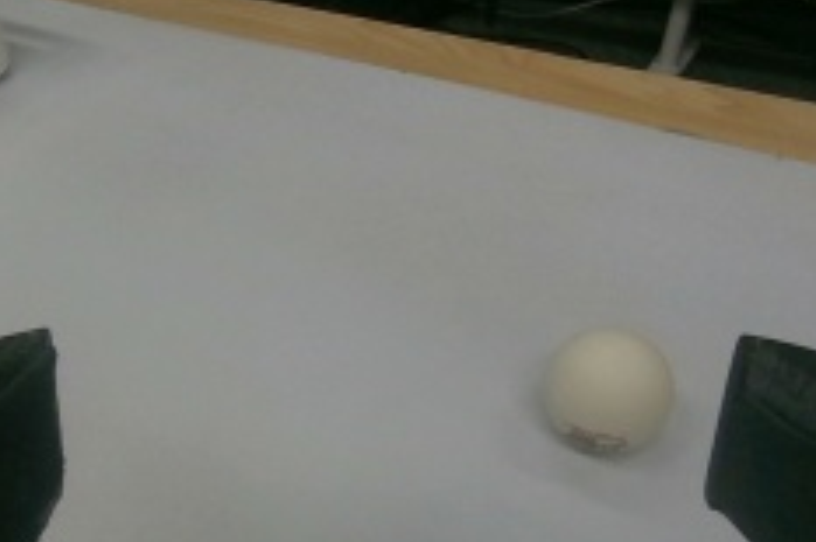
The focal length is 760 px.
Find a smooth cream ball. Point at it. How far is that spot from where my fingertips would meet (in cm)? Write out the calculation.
Where the fingertips would meet: at (367, 372), depth ≈ 11.2 cm
Smooth cream ball: at (611, 382), depth ≈ 22.8 cm
Forward = object depth − fingertip depth = 22.8 − 11.2 = 11.6 cm
Right of the fingertips ≈ 8.2 cm
Down from the fingertips ≈ 1.0 cm
Distance = √(forward² + right² + down²) = √(11.6² + 8.2² + 1.0²) = 14.2 cm
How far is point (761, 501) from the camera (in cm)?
8.2
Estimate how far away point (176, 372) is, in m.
0.289
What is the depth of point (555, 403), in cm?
24.0
